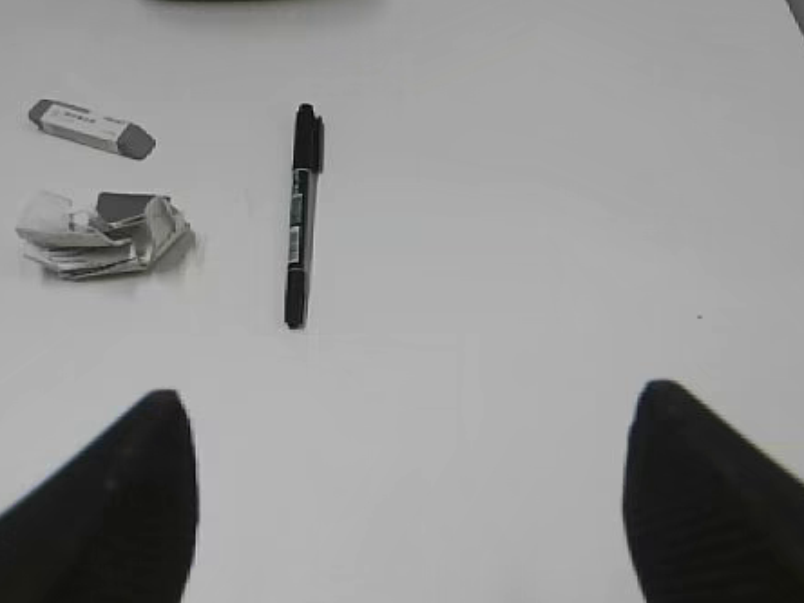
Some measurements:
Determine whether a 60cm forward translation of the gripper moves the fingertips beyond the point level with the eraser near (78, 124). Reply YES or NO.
YES

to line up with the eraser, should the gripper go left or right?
left

